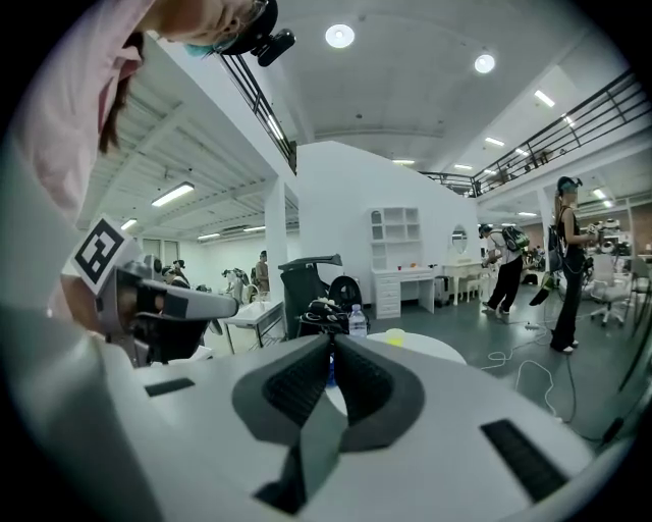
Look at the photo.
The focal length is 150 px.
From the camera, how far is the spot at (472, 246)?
264.6 cm.
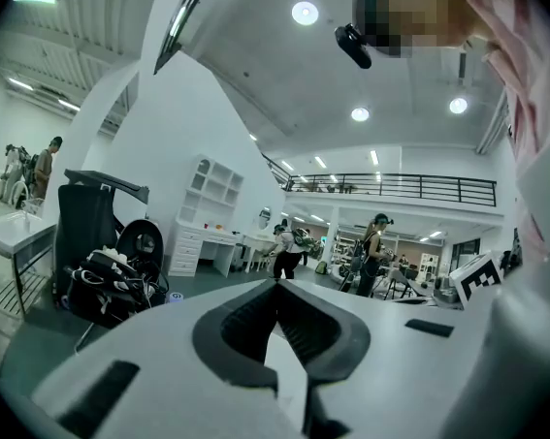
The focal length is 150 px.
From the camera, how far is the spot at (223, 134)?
241.7 cm.
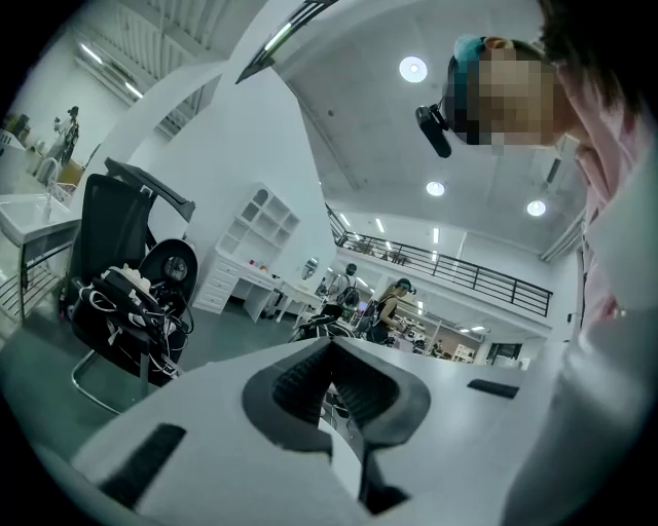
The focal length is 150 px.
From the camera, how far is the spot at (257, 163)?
199.2 cm.
